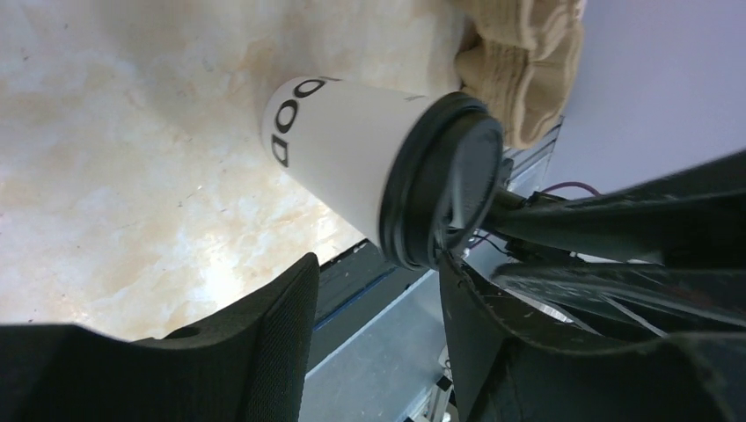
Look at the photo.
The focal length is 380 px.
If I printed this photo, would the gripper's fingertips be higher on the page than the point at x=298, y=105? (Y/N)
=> N
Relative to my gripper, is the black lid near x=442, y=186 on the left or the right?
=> right
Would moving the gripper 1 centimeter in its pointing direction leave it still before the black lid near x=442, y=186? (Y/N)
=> Y
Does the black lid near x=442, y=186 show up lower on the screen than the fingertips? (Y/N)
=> N
